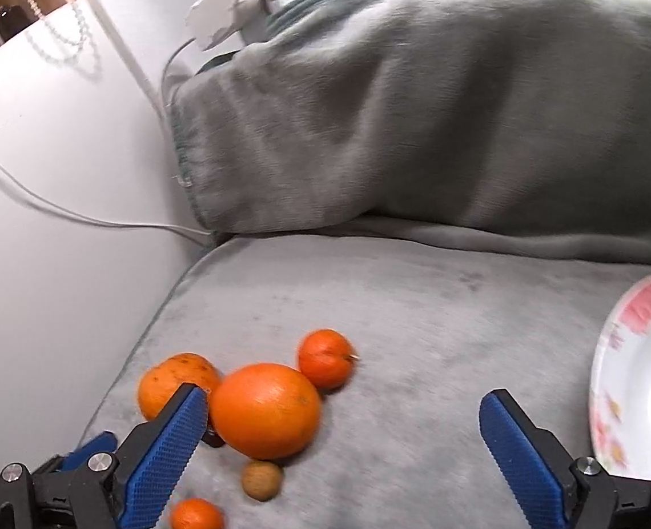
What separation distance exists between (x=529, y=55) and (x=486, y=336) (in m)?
0.184

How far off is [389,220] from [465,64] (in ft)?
0.552

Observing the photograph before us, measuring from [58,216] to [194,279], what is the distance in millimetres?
187

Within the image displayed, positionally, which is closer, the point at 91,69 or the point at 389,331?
the point at 389,331

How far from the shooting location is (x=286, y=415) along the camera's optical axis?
0.626 feet

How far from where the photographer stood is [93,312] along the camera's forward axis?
33.9 cm

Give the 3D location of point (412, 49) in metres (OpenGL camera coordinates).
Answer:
(0.053, 0.137, -0.188)

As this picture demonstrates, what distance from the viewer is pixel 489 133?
213 millimetres

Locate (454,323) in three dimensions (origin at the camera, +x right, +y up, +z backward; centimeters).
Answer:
(9.1, -4.0, -23.4)

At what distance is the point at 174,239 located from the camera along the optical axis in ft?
1.395

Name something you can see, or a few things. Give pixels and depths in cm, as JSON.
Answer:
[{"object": "white floral-rimmed plate", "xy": [623, 343], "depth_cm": 14.4}]

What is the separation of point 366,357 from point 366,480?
0.291 feet

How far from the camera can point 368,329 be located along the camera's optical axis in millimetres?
262

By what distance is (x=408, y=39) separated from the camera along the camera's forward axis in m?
0.185

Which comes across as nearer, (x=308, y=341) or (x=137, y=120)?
(x=308, y=341)

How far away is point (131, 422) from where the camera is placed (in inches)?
11.38

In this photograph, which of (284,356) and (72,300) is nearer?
(284,356)

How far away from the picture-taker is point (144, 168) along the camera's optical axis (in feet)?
1.245
